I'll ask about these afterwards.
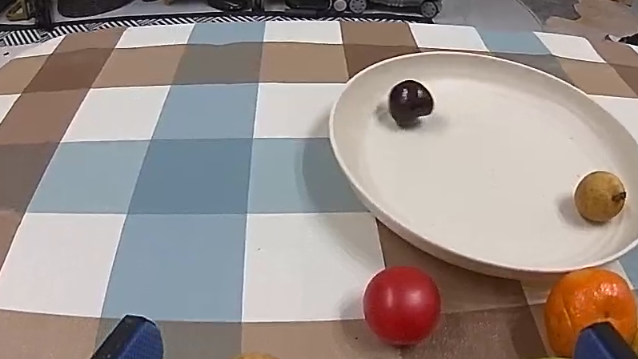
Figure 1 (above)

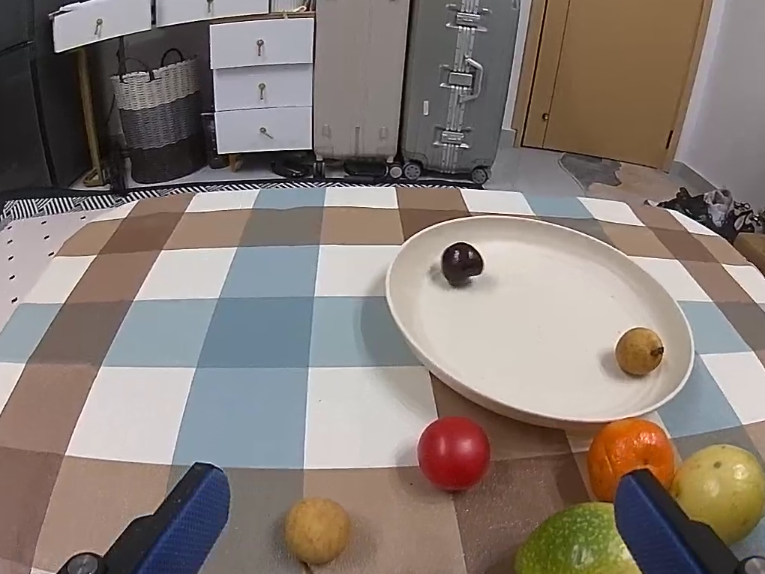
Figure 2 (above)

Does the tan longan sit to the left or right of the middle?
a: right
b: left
a
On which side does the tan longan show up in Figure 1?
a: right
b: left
a
